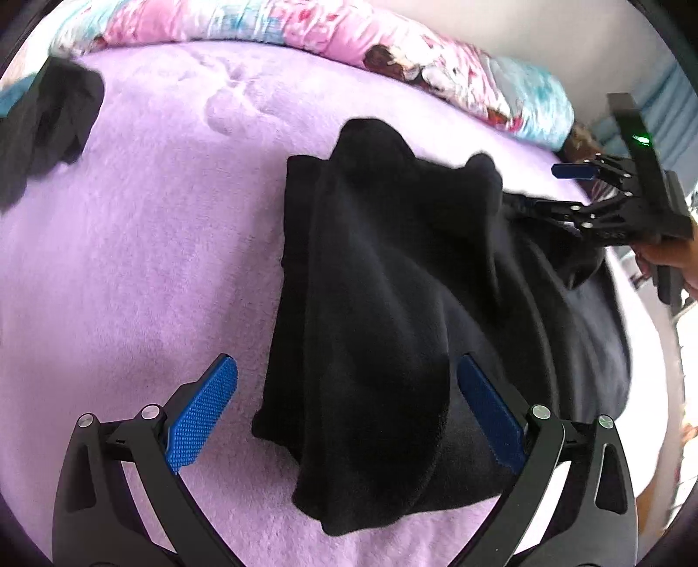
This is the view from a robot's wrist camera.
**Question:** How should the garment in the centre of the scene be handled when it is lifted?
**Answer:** It should be grasped gently by a raised fold or edge, without pinching the bedding underneath.

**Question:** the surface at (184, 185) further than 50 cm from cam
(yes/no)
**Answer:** no

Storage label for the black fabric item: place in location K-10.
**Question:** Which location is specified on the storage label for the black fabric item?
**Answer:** The label specifies location K-10.

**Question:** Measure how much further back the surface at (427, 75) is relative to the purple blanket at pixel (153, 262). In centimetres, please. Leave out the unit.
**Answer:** 34.5

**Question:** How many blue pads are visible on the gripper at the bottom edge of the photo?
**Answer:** Two pads.

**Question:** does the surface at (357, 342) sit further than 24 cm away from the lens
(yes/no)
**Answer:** no

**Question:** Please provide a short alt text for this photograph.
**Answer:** A gripper is positioned above a dark piece of fabric lying on a light purple surface, while another gripper reaches in from the right.

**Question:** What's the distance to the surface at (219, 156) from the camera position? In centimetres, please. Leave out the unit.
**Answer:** 23.4

